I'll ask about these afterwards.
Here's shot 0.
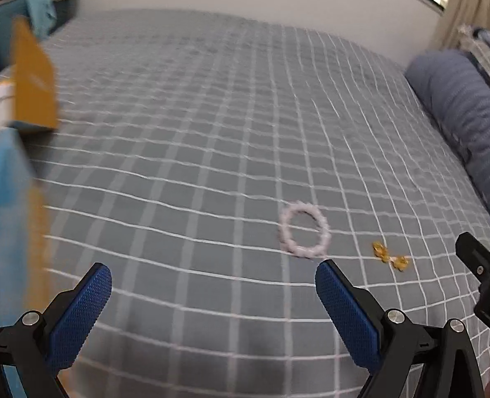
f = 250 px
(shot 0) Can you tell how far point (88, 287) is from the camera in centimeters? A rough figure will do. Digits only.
8
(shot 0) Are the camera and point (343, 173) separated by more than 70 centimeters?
No
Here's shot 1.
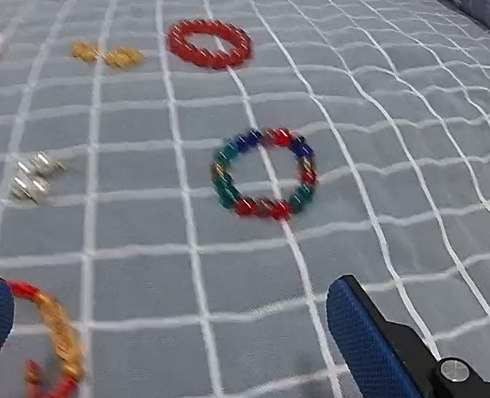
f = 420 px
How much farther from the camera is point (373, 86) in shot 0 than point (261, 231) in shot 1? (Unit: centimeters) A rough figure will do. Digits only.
53
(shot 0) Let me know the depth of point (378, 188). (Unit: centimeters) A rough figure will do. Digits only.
38
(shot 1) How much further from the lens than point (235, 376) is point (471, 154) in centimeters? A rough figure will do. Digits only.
11
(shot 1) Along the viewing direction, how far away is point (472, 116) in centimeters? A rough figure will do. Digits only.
29
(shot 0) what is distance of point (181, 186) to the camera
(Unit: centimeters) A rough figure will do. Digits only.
30
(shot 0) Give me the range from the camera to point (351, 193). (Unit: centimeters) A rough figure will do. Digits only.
36
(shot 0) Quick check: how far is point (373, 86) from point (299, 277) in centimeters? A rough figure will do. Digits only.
78
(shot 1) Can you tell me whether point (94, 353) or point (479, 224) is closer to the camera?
point (94, 353)
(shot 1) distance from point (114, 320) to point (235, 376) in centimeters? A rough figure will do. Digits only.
5
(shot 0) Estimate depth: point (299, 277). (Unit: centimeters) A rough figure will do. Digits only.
25
